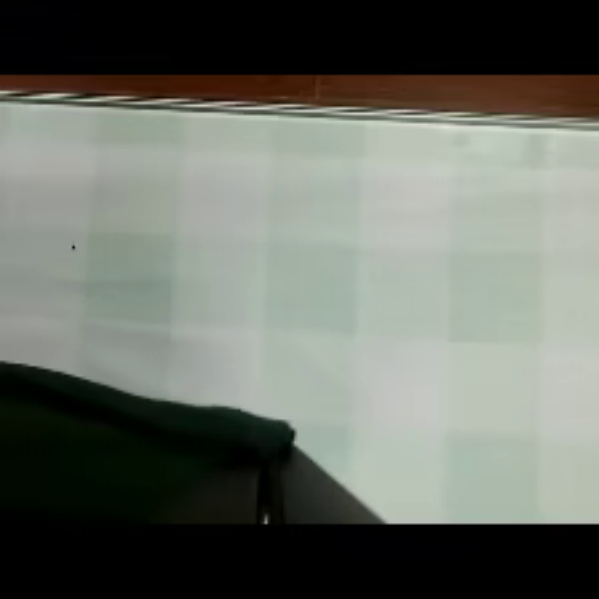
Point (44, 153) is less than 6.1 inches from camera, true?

No.

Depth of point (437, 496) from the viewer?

10.4 inches.

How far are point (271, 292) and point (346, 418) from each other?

2.5 inches.

